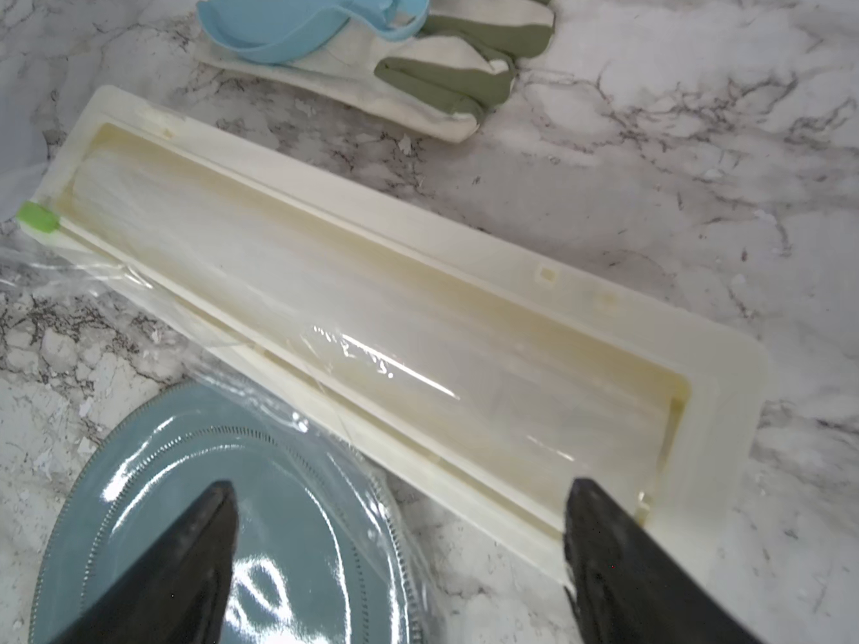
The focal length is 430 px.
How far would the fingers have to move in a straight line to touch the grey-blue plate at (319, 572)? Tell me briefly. About 16.6 cm from the grey-blue plate at (319, 572).
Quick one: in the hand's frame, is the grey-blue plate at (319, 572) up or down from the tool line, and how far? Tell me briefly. Move 14.5 cm down.
